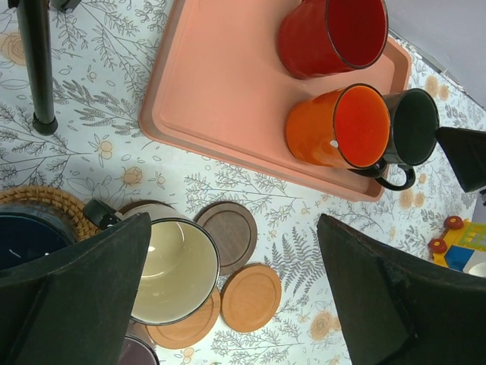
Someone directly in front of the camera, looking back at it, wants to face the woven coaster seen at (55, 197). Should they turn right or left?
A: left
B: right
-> B
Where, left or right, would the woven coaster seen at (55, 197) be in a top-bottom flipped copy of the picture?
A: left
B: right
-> A
